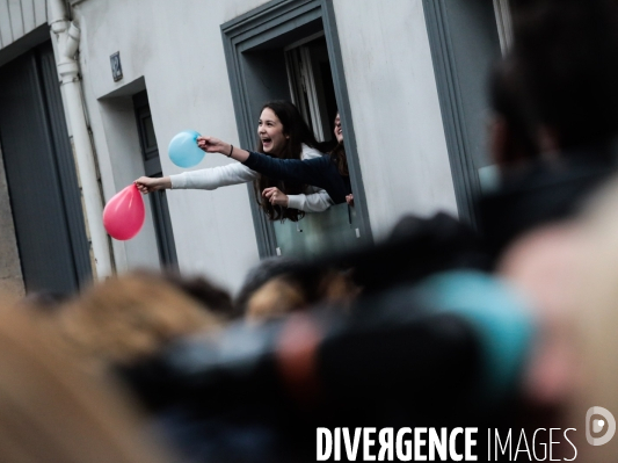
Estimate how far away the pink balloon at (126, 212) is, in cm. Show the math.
Edges: (125, 187), (125, 240)
True span ~ 23.8 cm
Span in pixels = 240 - 187 = 53 px
Focal length ~ 1900 px
Distance = focal length * true span / span in pixels = 1900 * 23.8 / 53 = 853.2 cm
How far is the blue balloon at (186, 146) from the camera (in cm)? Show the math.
Edges: (187, 129), (187, 168)
True span ~ 16.6 cm
Span in pixels = 168 - 129 = 39 px
Distance = focal length * true span / span in pixels = 1900 * 16.6 / 39 = 808.7 cm
